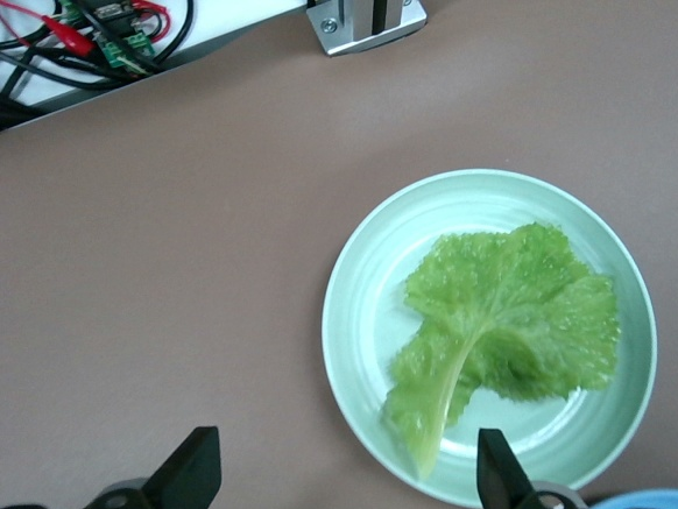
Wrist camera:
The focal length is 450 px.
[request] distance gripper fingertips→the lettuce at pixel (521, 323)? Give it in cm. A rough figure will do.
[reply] I'd put it at 14 centimeters.
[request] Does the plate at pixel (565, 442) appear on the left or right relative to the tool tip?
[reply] Confirmed: right.
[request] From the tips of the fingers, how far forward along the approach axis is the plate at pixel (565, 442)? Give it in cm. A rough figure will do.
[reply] 10 centimeters more.
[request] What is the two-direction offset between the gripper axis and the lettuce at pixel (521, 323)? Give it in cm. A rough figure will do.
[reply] It's 9 centimeters to the right and 3 centimeters up in the gripper's frame.
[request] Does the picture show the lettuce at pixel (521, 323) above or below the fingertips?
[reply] The lettuce at pixel (521, 323) appears above the fingertips in the picture.
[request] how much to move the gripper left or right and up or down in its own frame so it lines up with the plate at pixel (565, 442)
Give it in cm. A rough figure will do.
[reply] Aligning the claw with the plate at pixel (565, 442) in the gripper's own frame takes 12 centimeters to the right and 4 centimeters down.
